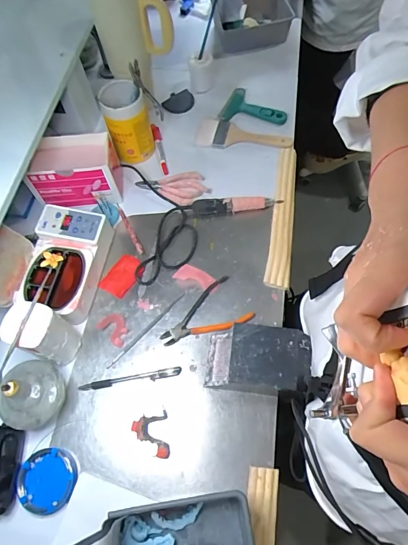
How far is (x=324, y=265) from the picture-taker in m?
1.463

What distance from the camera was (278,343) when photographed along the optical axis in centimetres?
49.3

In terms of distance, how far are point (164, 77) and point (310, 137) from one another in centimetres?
78.1

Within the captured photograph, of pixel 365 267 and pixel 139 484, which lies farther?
pixel 139 484

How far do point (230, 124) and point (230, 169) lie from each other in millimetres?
110

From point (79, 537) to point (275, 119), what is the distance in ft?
2.625

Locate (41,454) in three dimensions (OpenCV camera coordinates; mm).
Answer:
(-232, 259, 514)

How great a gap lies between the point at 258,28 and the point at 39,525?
102.9 cm

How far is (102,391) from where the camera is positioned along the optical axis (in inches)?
22.12

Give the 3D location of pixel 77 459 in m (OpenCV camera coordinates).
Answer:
(-0.181, 0.268, 0.518)

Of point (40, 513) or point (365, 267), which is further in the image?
point (40, 513)

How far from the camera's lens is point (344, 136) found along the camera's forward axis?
36.9cm

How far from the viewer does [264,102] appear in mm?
794

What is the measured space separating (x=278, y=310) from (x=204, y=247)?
174 mm

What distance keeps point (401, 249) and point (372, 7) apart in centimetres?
116.3

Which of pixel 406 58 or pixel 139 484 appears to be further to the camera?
pixel 139 484

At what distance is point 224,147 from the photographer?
749mm

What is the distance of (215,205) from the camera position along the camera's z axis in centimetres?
67.2

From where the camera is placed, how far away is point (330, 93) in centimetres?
127.8

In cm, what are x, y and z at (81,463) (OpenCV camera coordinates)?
(-17.4, 27.2, 51.5)

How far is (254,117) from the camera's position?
779 mm

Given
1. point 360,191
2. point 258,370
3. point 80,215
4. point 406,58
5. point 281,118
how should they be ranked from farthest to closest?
point 360,191 > point 281,118 > point 80,215 > point 258,370 > point 406,58

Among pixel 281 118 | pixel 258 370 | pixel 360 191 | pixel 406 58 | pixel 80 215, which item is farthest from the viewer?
pixel 360 191
